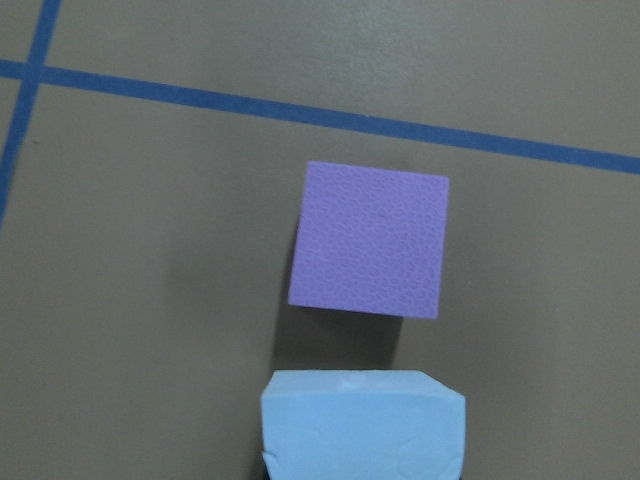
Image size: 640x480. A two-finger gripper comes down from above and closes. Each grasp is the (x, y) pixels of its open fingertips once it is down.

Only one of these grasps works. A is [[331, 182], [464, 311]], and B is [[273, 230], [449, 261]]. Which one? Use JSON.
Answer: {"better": "B", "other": "finger_hits_object"}

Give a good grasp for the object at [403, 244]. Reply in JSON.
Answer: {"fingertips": [[274, 234], [447, 258]]}

